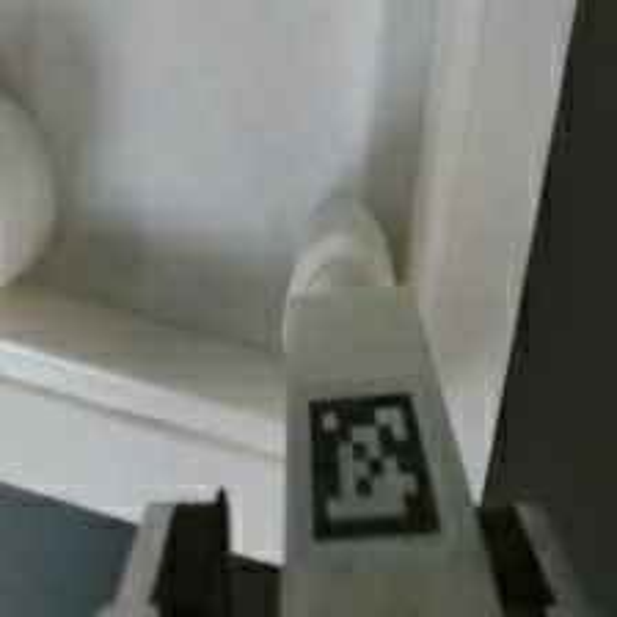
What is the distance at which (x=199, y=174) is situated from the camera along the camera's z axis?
0.468ft

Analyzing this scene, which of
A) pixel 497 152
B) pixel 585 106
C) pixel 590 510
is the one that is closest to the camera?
pixel 497 152

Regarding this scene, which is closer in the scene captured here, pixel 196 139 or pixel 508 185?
pixel 508 185

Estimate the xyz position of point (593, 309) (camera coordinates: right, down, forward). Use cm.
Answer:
(9.3, 0.1, 14.5)

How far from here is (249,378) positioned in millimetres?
141

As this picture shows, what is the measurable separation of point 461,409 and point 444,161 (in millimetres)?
41

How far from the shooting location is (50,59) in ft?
0.45

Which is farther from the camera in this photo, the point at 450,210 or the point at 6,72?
the point at 6,72

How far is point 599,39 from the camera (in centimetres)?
12.9

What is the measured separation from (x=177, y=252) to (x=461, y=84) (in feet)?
0.31

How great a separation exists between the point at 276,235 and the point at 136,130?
0.05 m

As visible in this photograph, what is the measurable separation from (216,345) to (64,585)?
0.10 m

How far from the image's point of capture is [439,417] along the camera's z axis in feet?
0.25

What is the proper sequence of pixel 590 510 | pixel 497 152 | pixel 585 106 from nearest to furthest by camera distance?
pixel 497 152 < pixel 585 106 < pixel 590 510

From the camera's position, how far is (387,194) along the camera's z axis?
140 mm

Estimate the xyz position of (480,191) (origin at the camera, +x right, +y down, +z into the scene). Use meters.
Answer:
(0.043, -0.016, 0.113)

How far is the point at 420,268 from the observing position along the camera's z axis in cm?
11.9

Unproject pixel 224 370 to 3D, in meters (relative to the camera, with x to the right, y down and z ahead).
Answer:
(-0.029, 0.012, 0.142)

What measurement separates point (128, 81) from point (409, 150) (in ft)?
0.29

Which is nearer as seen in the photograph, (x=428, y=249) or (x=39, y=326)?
(x=428, y=249)

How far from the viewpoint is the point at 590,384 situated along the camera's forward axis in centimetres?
15.0

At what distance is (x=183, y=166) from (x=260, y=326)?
0.129 feet

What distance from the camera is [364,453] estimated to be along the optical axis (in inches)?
2.80
